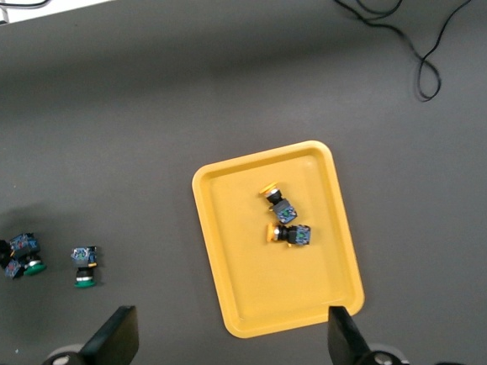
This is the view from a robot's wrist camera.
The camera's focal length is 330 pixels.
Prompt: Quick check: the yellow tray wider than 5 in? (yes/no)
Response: yes

